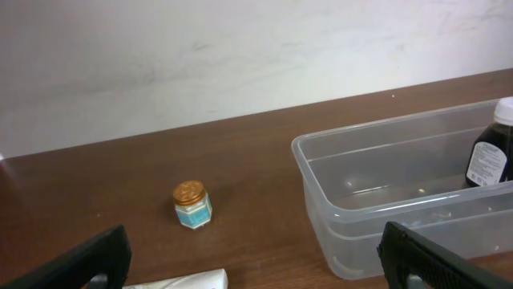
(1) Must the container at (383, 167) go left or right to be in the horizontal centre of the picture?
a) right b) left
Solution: b)
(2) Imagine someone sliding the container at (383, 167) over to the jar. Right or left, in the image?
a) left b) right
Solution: a)
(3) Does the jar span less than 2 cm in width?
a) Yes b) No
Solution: b)
